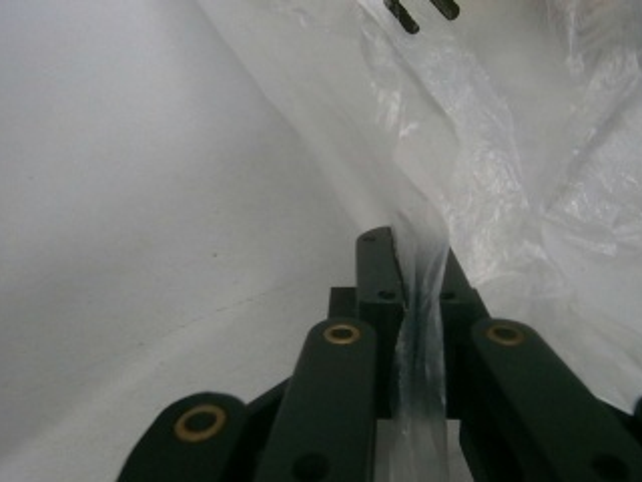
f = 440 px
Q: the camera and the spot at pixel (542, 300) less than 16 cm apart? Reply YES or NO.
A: YES
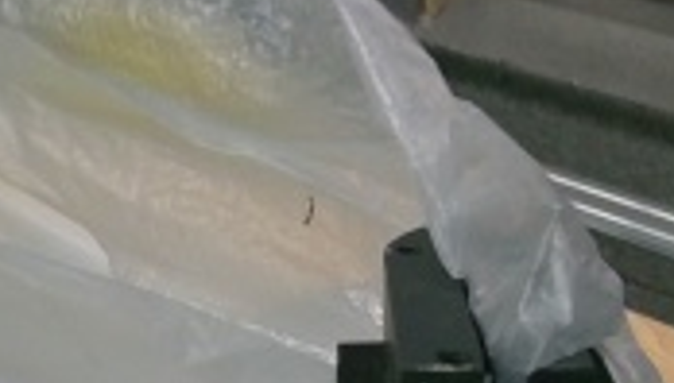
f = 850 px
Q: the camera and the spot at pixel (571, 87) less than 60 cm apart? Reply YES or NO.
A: NO
